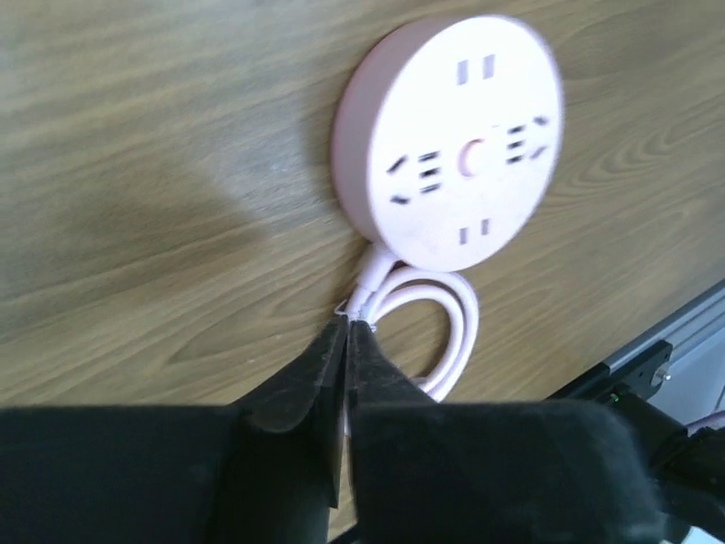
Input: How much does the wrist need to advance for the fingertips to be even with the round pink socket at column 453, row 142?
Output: 6.4cm.
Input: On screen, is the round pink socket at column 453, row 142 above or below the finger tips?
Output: Above.
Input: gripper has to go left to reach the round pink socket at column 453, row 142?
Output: No.
